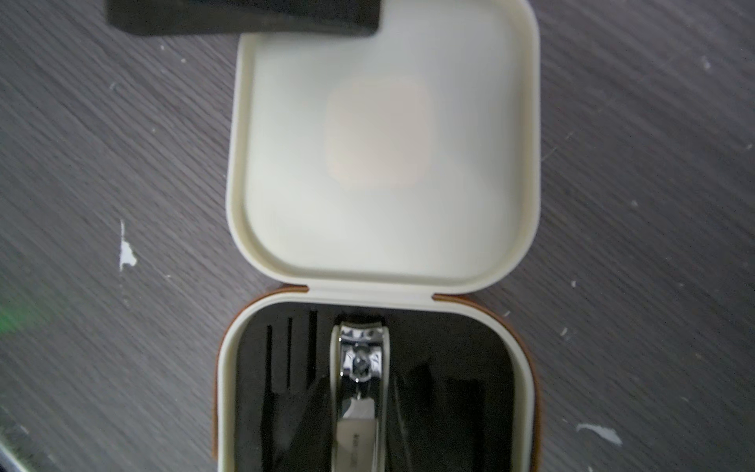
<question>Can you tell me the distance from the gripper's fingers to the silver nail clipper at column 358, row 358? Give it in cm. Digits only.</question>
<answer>2.1</answer>
